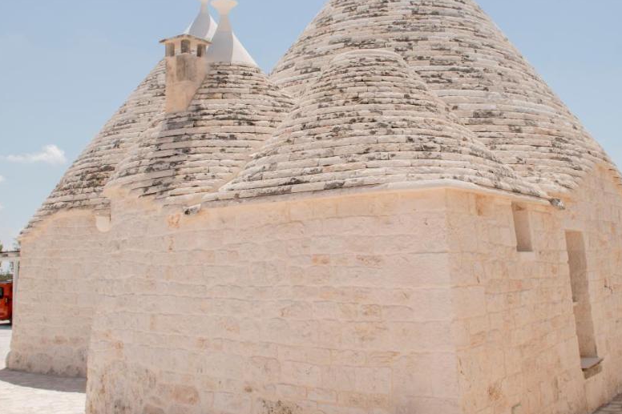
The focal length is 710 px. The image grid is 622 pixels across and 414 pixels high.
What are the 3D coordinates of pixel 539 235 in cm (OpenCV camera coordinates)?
(250, 32, 756)

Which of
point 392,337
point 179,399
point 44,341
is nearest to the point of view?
point 392,337

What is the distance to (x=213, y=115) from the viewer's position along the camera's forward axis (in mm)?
8439

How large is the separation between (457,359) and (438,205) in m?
1.23

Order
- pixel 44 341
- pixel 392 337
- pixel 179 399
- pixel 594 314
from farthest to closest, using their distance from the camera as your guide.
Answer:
pixel 44 341, pixel 594 314, pixel 179 399, pixel 392 337

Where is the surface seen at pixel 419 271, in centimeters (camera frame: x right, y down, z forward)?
(88, 53, 571)

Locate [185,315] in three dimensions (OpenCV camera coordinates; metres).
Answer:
(-1.25, 1.09, 7.32)

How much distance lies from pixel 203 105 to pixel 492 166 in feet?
12.1

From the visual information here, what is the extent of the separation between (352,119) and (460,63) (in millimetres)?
3554

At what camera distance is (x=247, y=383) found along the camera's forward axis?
669 cm

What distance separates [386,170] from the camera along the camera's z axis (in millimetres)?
5977

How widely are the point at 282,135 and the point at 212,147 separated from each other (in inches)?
43.7

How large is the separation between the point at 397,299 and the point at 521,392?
5.80 ft

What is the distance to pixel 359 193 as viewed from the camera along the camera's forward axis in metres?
5.89

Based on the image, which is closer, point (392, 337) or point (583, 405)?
point (392, 337)

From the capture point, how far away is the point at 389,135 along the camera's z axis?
6427 mm

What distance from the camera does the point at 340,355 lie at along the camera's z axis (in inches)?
237

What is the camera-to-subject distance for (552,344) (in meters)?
7.39

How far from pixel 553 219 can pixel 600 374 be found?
221 centimetres

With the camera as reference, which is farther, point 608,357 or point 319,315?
point 608,357

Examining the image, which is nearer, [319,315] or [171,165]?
[319,315]

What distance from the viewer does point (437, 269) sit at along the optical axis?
564cm

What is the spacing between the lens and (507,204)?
6753mm
